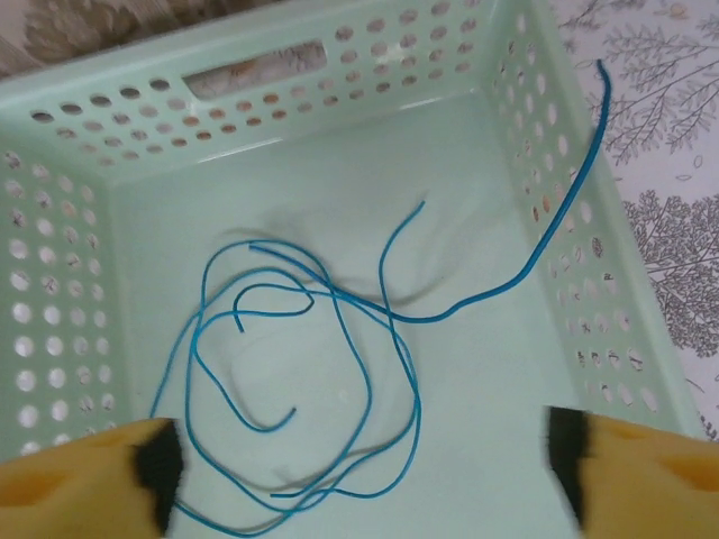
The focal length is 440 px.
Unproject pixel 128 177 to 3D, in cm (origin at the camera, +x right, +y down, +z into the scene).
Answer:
(-14.2, -5.5, 26.4)

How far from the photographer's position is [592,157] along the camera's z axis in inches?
6.36

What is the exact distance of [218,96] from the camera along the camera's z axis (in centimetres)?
22.0

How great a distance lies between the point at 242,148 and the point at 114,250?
0.096 metres

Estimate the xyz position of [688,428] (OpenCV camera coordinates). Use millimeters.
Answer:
(108, 53, 143)

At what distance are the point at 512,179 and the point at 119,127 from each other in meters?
0.208

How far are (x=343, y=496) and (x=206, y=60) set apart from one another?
0.222 metres

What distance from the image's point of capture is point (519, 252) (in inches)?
9.29

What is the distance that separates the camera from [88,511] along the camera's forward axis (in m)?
0.063

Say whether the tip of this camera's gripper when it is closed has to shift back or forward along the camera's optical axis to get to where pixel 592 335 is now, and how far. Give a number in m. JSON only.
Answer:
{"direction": "forward", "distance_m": 0.095}

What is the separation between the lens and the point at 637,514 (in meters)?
0.066

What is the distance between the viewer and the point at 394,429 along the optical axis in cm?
22.8

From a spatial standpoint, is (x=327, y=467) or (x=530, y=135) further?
(x=327, y=467)

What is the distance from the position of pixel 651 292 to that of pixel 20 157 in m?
0.276

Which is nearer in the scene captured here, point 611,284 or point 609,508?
point 609,508

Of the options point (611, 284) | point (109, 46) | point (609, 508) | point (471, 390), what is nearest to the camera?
point (609, 508)

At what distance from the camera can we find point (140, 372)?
24.6 centimetres

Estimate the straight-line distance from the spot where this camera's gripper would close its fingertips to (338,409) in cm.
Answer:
14.5

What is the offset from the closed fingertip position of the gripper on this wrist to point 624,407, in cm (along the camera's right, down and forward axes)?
(10.5, 2.0, 8.3)

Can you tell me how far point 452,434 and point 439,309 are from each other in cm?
6.4

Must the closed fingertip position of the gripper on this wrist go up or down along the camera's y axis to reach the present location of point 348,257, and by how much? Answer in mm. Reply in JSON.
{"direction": "up", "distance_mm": 42}

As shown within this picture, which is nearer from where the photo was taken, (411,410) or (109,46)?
(411,410)

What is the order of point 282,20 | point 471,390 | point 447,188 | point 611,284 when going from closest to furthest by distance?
point 611,284
point 282,20
point 471,390
point 447,188

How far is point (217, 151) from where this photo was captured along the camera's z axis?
10.17 inches

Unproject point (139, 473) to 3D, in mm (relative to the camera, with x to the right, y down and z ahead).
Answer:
(-39, 36, 77)

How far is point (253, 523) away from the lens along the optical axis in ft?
0.744

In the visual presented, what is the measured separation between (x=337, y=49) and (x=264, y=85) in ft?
0.135
